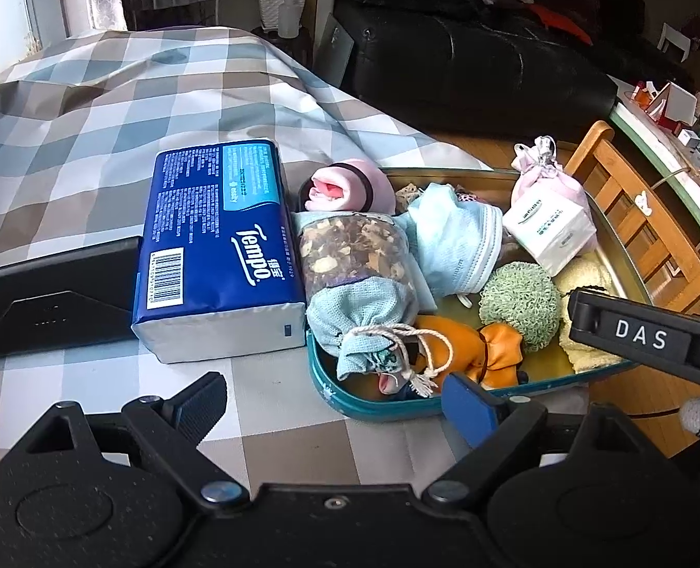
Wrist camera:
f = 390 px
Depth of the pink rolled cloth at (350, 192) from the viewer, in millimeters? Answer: 243
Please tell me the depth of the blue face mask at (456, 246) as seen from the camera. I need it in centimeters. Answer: 25.4
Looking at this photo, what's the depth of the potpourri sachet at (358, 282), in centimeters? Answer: 19.4
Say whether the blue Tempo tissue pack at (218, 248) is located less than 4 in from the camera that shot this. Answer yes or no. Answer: No
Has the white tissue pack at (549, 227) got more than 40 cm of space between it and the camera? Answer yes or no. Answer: No
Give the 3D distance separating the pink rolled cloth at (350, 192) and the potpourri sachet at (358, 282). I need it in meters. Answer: 0.076
